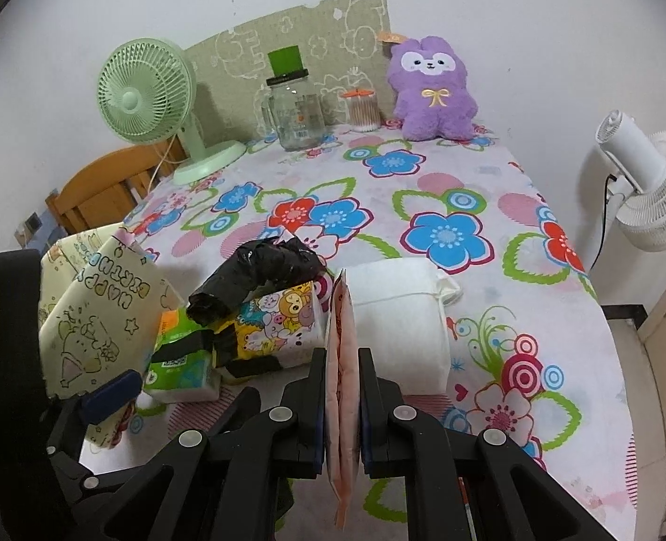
Input: Tell me the distance from the viewpoint to the spot at (426, 151). Report lengths in mm. No need to be exact.
Output: Around 382 millimeters
Input: distance camera the spot at (301, 153)
Report lengths in mm. No need to be exact.
Output: Around 465 millimeters
Input: Which is at less depth: the spot at (90, 267) or the spot at (301, 43)?
Output: The spot at (90, 267)
Input: What's the distance from my viewpoint to the spot at (318, 372), in mm? No need to be exact.
Output: Around 99 millimeters
Input: depth check: the spot at (119, 210) vs the spot at (566, 159), which is farther
Output: The spot at (119, 210)
